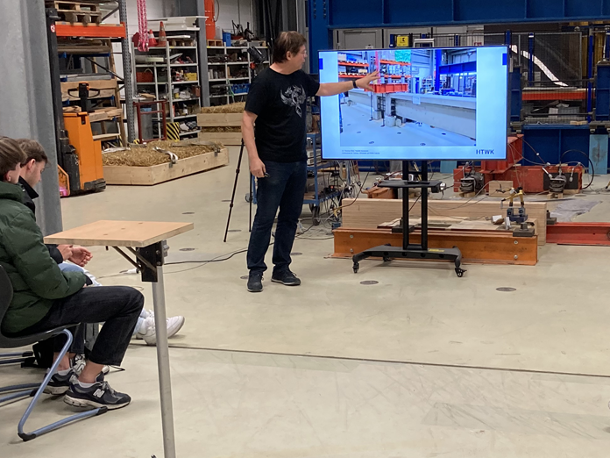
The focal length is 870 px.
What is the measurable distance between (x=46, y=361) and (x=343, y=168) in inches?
239

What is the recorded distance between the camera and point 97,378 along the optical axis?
4.32 m

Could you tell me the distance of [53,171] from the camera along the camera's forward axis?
17.6 feet

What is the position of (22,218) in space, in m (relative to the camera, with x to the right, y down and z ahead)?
(-1.18, -0.04, 3.70)

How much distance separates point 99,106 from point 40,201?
934cm

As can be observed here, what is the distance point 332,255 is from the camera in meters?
7.60

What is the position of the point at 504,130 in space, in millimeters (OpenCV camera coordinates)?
(1509, -745, 6528)

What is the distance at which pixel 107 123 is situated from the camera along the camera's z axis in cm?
1587

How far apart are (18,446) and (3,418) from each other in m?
0.38

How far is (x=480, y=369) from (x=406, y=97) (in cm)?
274

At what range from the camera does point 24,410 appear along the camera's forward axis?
435 centimetres

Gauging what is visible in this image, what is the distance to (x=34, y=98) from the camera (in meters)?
5.13

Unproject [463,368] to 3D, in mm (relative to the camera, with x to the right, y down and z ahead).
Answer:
(852, 752, 4642)

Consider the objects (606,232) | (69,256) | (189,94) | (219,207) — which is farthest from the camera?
(189,94)

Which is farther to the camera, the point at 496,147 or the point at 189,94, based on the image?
the point at 189,94

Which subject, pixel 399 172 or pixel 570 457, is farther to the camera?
pixel 399 172

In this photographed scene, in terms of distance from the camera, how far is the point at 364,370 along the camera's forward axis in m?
4.67

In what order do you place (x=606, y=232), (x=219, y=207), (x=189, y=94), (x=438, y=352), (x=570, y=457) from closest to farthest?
(x=570, y=457), (x=438, y=352), (x=606, y=232), (x=219, y=207), (x=189, y=94)

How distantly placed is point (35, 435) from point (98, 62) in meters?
14.3

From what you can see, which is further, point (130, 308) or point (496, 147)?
point (496, 147)

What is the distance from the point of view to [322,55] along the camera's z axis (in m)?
6.84

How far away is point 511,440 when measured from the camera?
3718 millimetres

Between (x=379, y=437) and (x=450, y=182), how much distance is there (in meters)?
8.51
